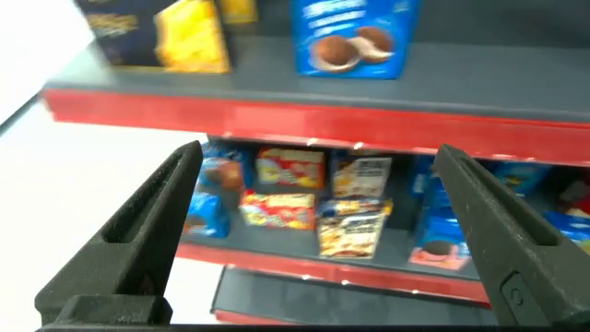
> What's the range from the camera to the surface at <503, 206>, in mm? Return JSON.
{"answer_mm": 93}
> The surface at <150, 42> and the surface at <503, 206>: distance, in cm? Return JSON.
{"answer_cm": 34.1}
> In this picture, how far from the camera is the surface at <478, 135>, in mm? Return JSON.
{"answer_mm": 272}
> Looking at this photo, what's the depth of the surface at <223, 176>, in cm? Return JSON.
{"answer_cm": 67.8}
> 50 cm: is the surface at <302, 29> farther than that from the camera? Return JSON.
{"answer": false}
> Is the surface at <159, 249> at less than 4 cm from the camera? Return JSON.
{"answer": false}
